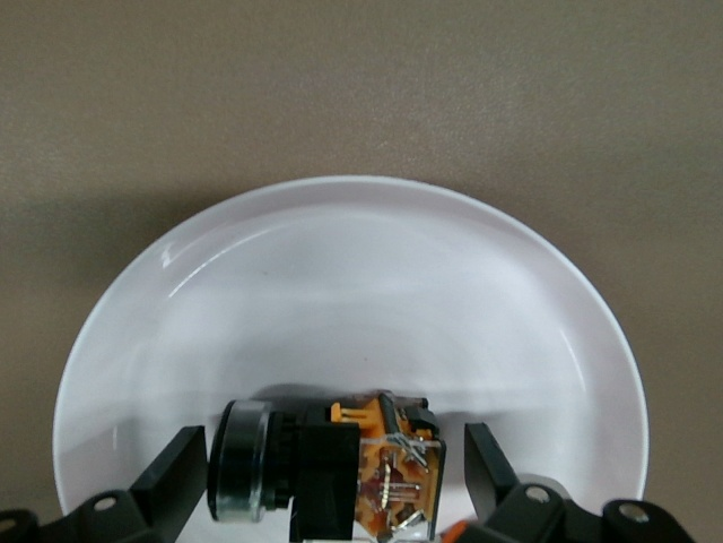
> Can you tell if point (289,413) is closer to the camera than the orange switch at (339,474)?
no
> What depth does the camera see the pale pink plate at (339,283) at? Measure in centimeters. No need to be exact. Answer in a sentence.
From where the picture was taken, the pale pink plate at (339,283) is about 14 cm away.
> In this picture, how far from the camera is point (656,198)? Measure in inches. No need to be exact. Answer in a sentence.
From the viewpoint of this photo, point (656,198) is 5 in away.
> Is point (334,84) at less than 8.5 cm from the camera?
no
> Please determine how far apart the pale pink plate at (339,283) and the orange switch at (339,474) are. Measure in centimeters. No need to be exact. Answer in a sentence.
The distance of the pale pink plate at (339,283) from the orange switch at (339,474) is about 6 cm.
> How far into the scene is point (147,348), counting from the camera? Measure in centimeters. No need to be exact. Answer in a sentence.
Point (147,348) has a depth from the camera of 14 cm.
